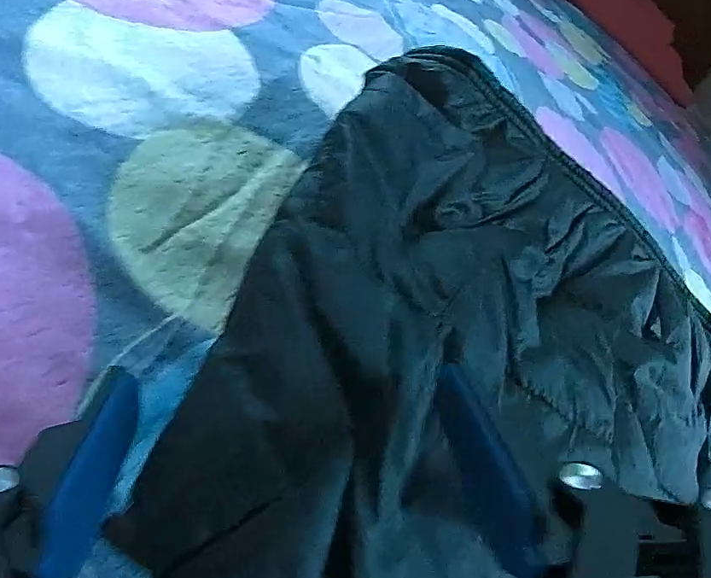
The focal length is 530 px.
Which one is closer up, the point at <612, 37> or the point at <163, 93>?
The point at <163, 93> is nearer the lens.
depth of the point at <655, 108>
Approximately 35.7 in.
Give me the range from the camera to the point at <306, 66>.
Maybe 11.4 in.
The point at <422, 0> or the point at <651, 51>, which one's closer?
Going with the point at <422, 0>.
